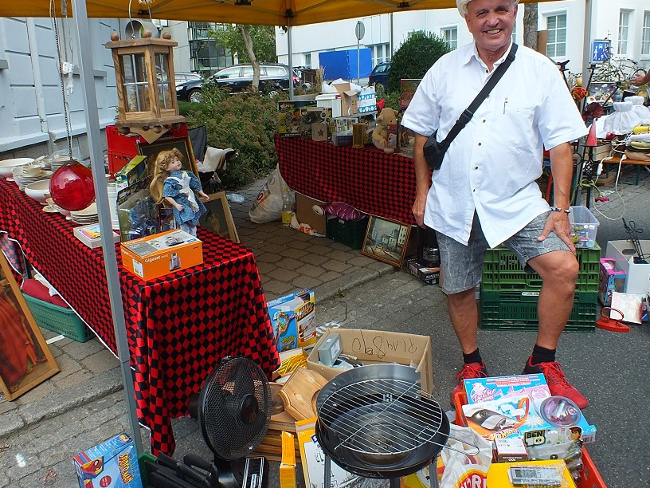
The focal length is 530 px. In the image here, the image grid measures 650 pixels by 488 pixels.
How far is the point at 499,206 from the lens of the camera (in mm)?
2493

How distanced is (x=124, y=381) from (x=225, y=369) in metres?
0.49

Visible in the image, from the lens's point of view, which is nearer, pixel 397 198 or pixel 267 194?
pixel 397 198

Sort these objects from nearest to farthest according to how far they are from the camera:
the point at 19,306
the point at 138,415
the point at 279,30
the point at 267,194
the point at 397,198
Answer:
the point at 138,415
the point at 19,306
the point at 397,198
the point at 267,194
the point at 279,30

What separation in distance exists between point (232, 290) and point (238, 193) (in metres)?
4.82

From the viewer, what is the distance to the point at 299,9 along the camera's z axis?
5.96 meters

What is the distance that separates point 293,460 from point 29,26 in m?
6.64

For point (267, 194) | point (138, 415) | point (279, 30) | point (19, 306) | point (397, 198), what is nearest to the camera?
point (138, 415)

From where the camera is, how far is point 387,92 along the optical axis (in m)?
16.1

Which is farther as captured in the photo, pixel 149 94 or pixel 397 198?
pixel 397 198

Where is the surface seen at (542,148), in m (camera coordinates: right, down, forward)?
(1.06, -0.47, 2.58)

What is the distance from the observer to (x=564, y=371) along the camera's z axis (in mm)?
3057

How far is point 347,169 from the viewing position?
4869mm

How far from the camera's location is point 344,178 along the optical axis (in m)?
4.93

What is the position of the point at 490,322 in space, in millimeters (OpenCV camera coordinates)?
(1096, 516, 3564)

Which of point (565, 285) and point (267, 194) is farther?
point (267, 194)

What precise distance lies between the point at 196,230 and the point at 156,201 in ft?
0.89

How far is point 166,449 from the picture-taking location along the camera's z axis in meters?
2.44

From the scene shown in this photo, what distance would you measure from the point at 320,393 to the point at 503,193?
4.34ft

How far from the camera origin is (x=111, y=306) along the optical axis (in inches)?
94.9

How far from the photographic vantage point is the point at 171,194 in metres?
2.71

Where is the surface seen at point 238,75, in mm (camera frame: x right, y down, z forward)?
(-3832, -7483, 23285)

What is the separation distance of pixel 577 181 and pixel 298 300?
256 centimetres
